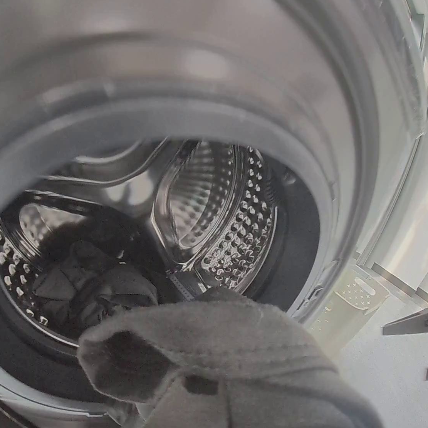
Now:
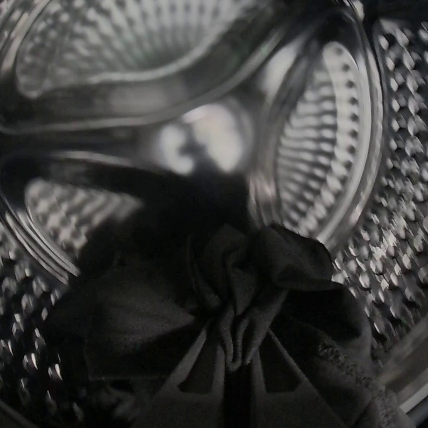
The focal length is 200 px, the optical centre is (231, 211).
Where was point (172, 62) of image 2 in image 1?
[115, 155]
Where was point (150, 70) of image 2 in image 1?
[102, 158]
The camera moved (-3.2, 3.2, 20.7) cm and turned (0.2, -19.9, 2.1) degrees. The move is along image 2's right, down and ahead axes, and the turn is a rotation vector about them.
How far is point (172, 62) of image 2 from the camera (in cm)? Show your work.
Same point in image 1: (115, 155)
Lens distortion: too large to triangulate
Depth ~ 14.0 cm
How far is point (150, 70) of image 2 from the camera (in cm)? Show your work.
Same point in image 1: (102, 158)
Lens distortion: too large to triangulate
Depth ~ 13.8 cm
